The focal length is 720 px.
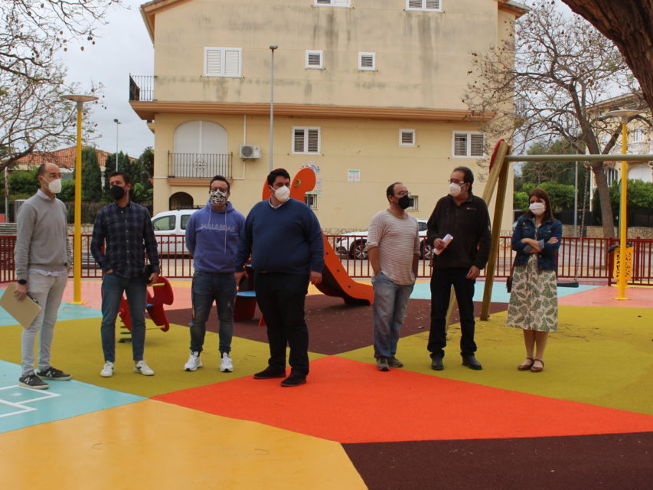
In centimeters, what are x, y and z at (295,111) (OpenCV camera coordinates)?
(-130, -562, 3008)

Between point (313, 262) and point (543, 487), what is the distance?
3.03m

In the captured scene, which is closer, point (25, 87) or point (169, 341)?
point (169, 341)

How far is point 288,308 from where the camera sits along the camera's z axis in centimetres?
641

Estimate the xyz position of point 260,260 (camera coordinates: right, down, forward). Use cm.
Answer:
(-59, 14, 639)

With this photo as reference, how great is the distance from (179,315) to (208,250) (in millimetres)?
4139

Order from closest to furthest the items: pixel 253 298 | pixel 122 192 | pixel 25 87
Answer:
pixel 122 192
pixel 253 298
pixel 25 87

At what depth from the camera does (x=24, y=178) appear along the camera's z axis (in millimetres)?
59492

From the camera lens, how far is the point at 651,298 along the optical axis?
1368cm

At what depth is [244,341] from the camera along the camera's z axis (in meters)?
8.65

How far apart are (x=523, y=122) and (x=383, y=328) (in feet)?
55.6

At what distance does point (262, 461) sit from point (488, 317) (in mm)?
6890

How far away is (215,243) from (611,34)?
14.0ft

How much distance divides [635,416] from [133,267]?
4.42m

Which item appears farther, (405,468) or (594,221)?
(594,221)

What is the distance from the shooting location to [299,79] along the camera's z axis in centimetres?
3013

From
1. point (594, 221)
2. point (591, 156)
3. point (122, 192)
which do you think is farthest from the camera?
point (594, 221)

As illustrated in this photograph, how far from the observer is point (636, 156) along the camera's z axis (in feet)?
26.4

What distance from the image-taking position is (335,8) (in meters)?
30.4

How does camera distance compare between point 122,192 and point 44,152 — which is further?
point 44,152

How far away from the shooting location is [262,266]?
6.40 meters

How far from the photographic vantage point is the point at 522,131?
22.3 m

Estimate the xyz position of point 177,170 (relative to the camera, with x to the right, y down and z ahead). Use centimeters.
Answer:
(-634, -318, 3034)
